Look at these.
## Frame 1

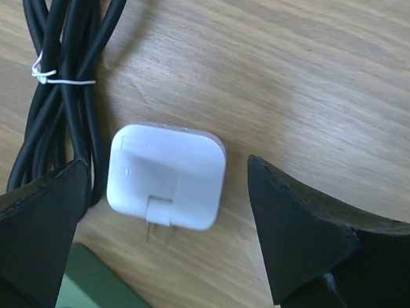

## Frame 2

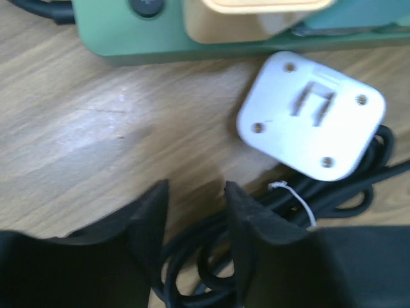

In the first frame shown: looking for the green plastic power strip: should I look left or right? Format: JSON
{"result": "left"}
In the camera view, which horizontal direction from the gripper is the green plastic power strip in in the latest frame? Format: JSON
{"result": "left"}
